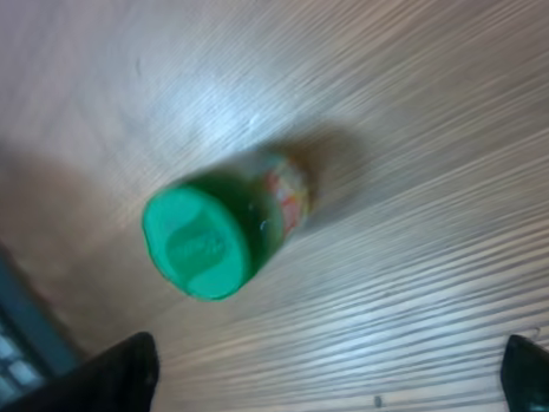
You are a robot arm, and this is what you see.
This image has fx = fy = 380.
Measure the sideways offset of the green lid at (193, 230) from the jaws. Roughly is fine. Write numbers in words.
Left by three inches
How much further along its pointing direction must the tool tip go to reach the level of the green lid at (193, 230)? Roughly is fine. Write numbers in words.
Four inches
